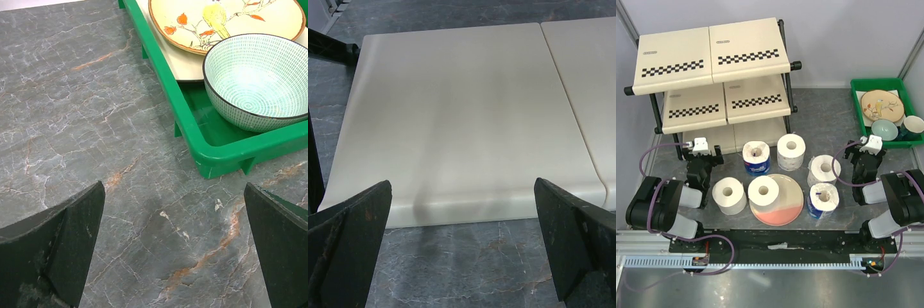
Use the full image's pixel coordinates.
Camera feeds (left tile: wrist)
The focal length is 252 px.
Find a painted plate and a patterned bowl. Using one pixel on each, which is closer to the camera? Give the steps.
Painted plate: pixel (224, 19), depth ≈ 33.0 cm
Patterned bowl: pixel (265, 77), depth ≈ 25.9 cm
Compare the depths: 25.9 < 33.0
Answer: patterned bowl
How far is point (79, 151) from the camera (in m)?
0.245
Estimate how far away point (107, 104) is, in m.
0.279
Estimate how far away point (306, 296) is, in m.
0.082
